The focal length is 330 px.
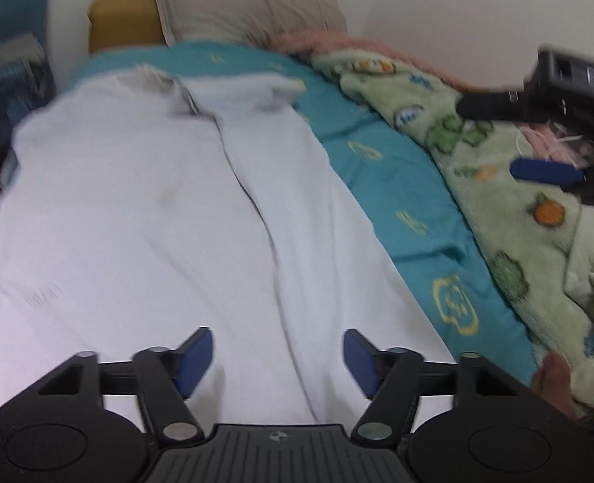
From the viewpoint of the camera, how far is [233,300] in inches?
9.55

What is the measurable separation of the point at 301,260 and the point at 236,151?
0.185 meters

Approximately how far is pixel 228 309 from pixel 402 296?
0.510 ft

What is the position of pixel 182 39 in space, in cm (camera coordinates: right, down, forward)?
(-33.2, -61.0, 81.4)

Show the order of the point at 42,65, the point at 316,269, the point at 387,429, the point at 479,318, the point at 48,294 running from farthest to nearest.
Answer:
1. the point at 42,65
2. the point at 479,318
3. the point at 316,269
4. the point at 48,294
5. the point at 387,429

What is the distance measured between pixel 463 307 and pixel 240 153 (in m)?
0.314

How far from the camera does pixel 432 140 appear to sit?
0.598 m

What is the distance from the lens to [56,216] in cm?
26.1

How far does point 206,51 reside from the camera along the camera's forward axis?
77.9 cm

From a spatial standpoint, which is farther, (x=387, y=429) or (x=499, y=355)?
(x=499, y=355)

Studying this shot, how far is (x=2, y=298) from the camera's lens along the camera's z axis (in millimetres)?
187

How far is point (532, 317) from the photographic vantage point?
1.079 feet

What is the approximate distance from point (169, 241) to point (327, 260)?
140 millimetres

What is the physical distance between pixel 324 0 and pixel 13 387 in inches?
52.96

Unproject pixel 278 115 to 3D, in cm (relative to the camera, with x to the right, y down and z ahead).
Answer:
(-2.7, -19.8, 49.6)

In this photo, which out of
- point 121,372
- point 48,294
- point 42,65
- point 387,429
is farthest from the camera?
point 42,65

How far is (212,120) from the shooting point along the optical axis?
1.465 ft

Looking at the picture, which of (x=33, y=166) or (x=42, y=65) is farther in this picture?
(x=42, y=65)

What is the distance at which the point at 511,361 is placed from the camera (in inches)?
11.68

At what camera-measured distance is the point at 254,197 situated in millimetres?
332

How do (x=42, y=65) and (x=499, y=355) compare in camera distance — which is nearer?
(x=499, y=355)

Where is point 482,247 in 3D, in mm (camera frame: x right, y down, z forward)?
(267, 6, 425)

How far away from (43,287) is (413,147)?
64.9 centimetres
